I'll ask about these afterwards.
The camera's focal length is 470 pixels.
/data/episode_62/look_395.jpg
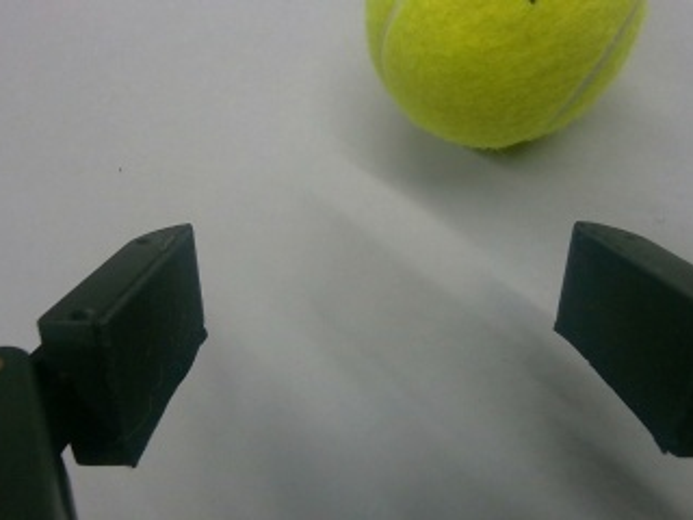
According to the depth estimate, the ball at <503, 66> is nine centimetres from the camera.
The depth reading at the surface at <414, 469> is eleven centimetres.
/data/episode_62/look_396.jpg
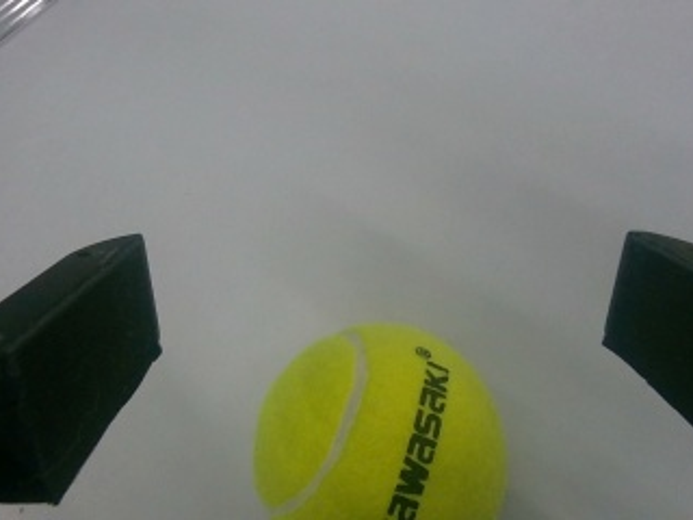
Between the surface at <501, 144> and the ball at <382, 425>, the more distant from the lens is the surface at <501, 144>.
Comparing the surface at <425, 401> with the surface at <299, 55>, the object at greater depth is the surface at <299, 55>.
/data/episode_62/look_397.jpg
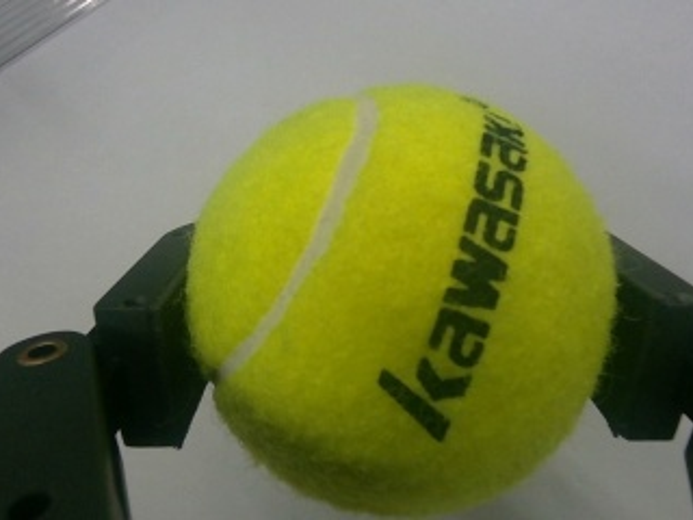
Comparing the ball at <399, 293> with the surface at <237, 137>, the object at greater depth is the surface at <237, 137>.
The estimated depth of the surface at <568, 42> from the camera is twenty-two centimetres.
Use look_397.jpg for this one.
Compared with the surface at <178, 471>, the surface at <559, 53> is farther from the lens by six centimetres.
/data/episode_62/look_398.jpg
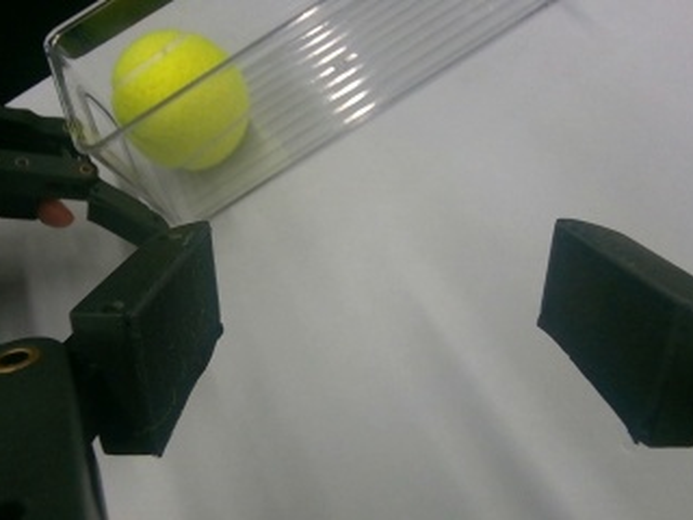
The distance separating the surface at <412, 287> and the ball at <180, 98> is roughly thirteen centimetres.
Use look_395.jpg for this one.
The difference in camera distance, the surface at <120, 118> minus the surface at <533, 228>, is six centimetres.
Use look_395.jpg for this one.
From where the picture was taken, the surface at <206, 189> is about sixteen centimetres away.
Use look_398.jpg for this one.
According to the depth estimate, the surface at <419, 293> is twenty centimetres from the camera.
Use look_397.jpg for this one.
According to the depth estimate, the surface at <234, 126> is twenty-three centimetres from the camera.
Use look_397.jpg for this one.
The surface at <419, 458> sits six centimetres from the camera.
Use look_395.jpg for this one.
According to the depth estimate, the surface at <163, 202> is sixteen centimetres from the camera.
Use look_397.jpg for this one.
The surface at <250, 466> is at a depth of fifteen centimetres.
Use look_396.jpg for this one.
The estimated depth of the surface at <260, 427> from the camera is twelve centimetres.
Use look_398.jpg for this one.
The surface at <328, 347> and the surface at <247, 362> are four centimetres apart.
